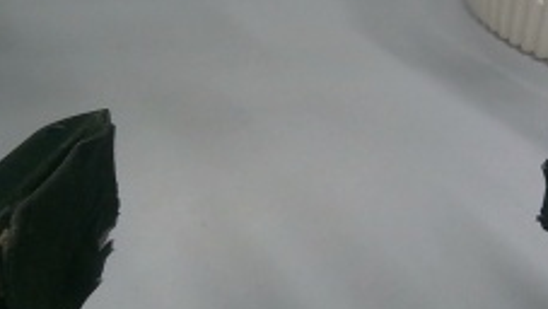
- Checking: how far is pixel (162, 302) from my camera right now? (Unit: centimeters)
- 18.4 cm
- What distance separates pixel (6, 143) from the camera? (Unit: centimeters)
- 25.3 cm
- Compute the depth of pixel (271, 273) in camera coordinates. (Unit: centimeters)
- 18.7 cm
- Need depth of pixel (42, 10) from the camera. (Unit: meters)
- 0.346 m
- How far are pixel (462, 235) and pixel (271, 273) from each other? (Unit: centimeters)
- 6.9 cm
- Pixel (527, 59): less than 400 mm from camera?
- yes
